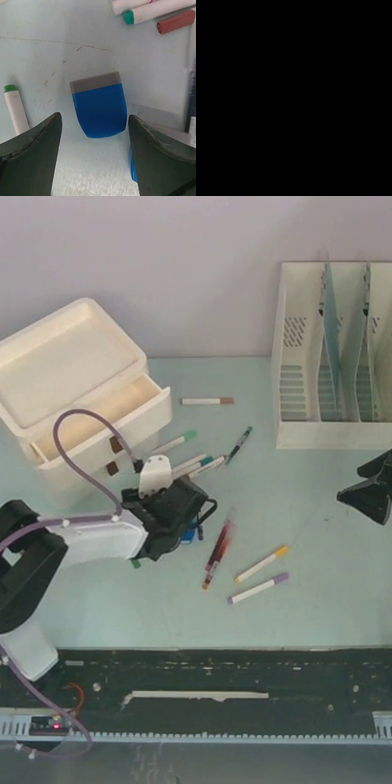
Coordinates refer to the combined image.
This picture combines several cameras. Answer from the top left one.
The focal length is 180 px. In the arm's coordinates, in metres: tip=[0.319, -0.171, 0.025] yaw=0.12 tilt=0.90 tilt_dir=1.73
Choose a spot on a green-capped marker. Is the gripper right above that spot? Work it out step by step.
Green-capped marker: at (15, 114)
Where the gripper would land: (93, 119)
Error right in the image ≈ -0.074 m
Error up in the image ≈ 0.003 m
Image right, in the arm's axes = (cos(yaw), sin(yaw)) = (cos(0.12), sin(0.12)) = (0.993, 0.120)
Image up, in the arm's axes = (-sin(yaw), cos(yaw)) = (-0.120, 0.993)
Move = error right × image right + error up × image up = -0.074 × (0.993, 0.120) + 0.003 × (-0.120, 0.993) = (-0.074, -0.006) m
New position = tip + move = (0.319, -0.171) + (-0.074, -0.006) = (0.245, -0.177) m
Length of the move = √((-0.074)² + (-0.006)²) = 0.074 m
Lined up (within 0.02 m)? 0.074 ≥ 0.02, so no
